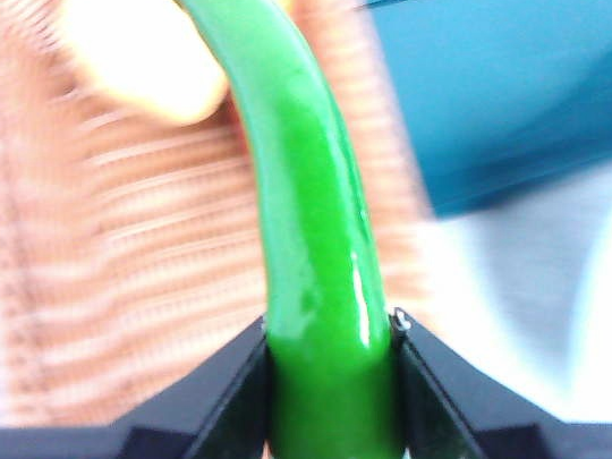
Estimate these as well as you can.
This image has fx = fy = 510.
**I'd like to know the distance between the pepper @ x=308, y=255 and the basket @ x=134, y=278. Measure in mm.**
209mm

**I'd like to know the distance between point x=348, y=149 and point x=591, y=64. Measure in mm.**
315mm

**I'd like to know the distance between point x=26, y=146 and point x=333, y=346. Measure in mm.**
234mm

